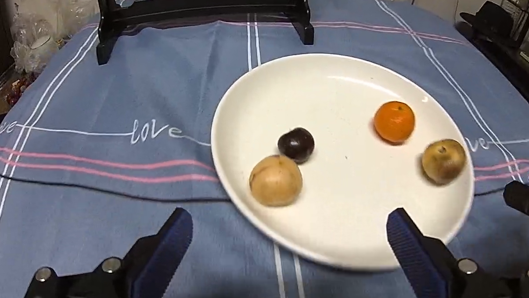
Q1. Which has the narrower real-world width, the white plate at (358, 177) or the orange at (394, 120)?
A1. the orange

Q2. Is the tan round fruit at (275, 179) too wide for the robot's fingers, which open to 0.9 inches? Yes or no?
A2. yes

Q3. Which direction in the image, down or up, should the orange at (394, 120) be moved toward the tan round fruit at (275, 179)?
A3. down

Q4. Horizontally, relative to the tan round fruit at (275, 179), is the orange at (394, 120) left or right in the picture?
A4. right

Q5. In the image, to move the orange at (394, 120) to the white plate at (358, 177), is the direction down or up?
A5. down

